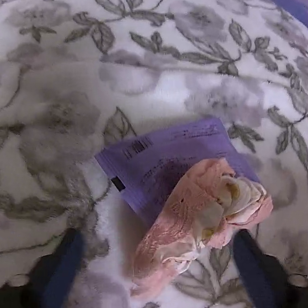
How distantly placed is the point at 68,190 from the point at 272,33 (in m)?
0.28

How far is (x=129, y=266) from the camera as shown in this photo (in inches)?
5.44

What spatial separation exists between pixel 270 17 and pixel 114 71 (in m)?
0.24

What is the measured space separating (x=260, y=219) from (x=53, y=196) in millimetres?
133

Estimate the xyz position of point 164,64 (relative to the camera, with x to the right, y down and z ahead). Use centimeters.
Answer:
(0.9, -7.6, 19.7)

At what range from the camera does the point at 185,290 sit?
0.14m

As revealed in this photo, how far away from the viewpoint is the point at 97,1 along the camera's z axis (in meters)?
0.21

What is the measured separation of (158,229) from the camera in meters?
0.12

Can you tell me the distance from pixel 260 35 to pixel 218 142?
0.567 ft

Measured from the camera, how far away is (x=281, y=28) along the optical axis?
261mm

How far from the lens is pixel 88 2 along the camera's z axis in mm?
213

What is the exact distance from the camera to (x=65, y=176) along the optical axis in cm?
15.0

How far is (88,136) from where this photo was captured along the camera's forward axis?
16.2cm

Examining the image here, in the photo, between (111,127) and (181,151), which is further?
(111,127)

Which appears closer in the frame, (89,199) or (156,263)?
(156,263)

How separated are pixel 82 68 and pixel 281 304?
191mm

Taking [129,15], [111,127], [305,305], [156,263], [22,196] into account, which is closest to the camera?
[305,305]

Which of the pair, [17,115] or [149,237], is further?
[17,115]

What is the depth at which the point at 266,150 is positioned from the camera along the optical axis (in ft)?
0.61

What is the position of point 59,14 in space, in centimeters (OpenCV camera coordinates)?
(-9.4, -14.0, 20.1)

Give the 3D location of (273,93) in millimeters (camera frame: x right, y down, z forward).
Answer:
(108, -57, 198)

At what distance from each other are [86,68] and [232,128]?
124mm

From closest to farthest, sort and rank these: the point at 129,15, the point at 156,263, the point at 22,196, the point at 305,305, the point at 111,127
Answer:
1. the point at 305,305
2. the point at 156,263
3. the point at 22,196
4. the point at 111,127
5. the point at 129,15
